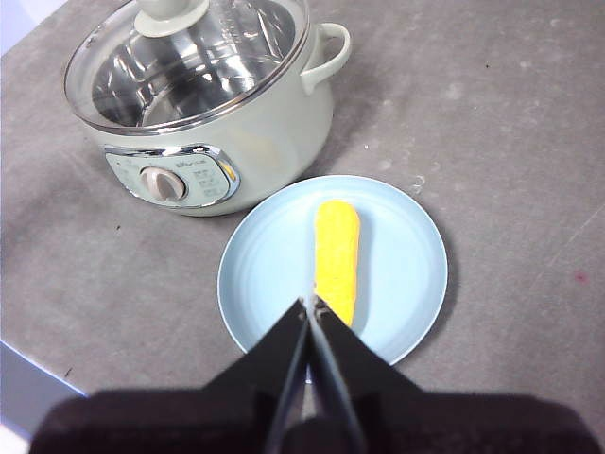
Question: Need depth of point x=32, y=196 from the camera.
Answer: ~531 mm.

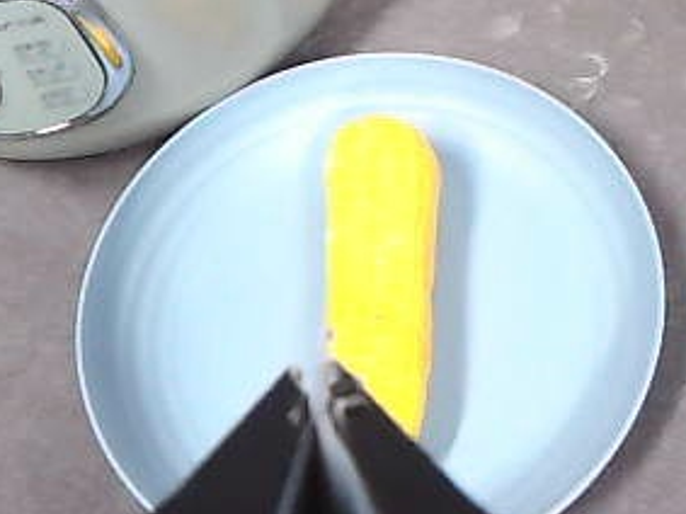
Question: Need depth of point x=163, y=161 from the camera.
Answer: ~413 mm.

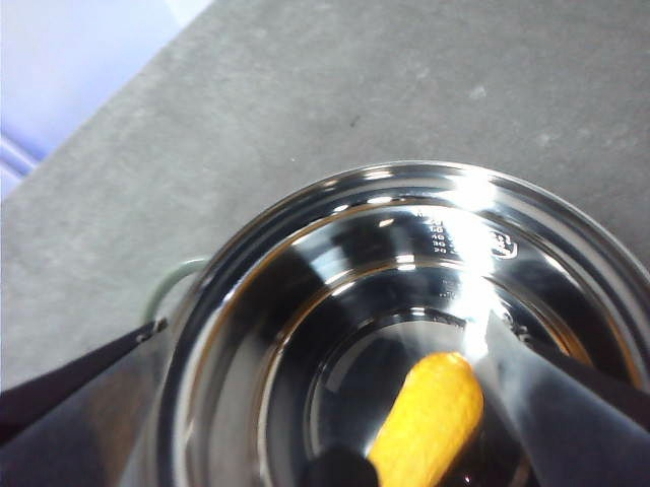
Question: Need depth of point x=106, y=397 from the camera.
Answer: ~96 mm.

